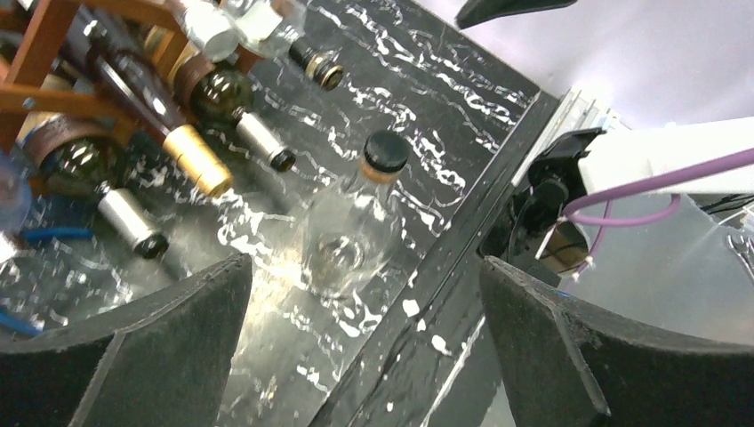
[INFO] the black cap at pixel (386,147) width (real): 2.7 cm
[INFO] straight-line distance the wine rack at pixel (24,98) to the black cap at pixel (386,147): 29.8 cm
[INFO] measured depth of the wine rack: 30.4 cm
